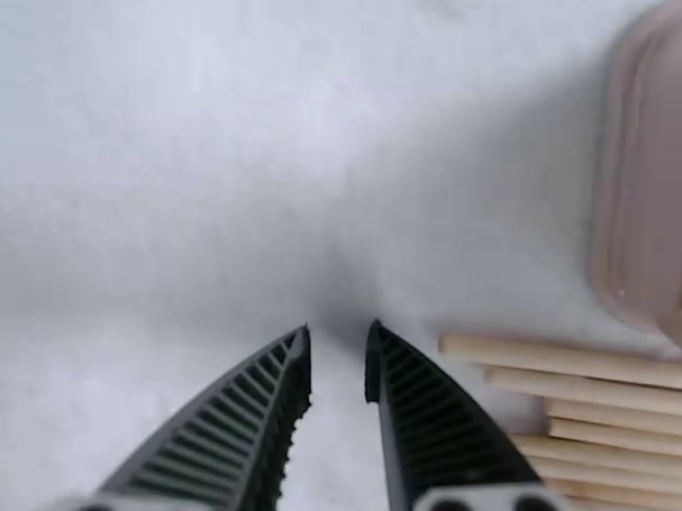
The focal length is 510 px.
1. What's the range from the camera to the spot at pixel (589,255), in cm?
Roughly 12.4 cm
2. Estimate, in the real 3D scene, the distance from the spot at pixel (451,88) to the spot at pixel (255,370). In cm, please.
Roughly 7.7 cm
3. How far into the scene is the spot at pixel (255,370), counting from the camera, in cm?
Roughly 10.7 cm
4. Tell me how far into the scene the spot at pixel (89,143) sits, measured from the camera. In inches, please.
Roughly 4.8 in
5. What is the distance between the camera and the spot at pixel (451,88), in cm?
Roughly 11.6 cm
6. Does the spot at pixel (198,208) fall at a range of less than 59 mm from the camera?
Nope
